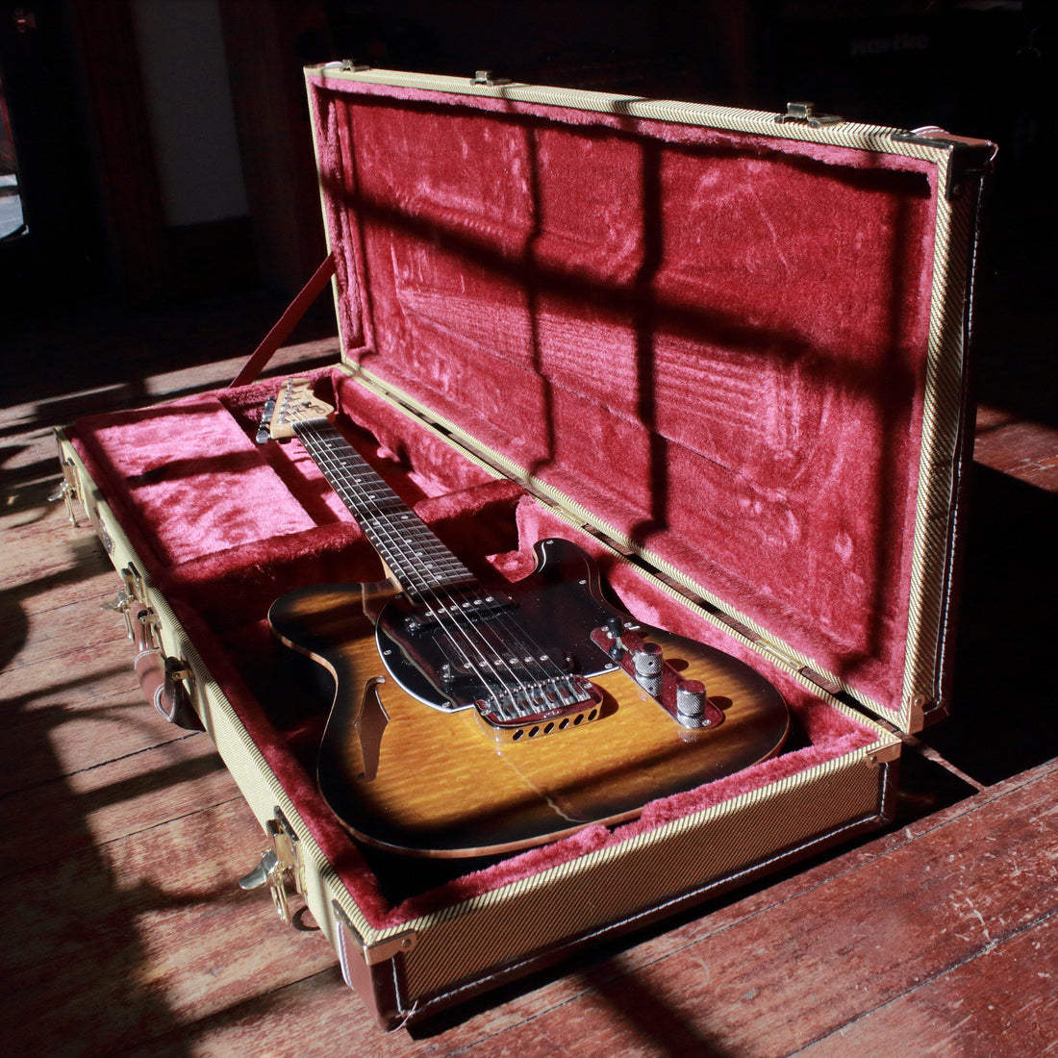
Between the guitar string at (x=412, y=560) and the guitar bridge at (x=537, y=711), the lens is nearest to the guitar bridge.
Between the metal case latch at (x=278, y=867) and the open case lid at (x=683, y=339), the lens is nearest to the metal case latch.
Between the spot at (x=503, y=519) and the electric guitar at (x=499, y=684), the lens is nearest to the electric guitar at (x=499, y=684).
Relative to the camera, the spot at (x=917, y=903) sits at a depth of 108 cm.
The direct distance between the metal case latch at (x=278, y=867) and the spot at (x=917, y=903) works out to 42 cm.
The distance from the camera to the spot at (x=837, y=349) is 113 cm.
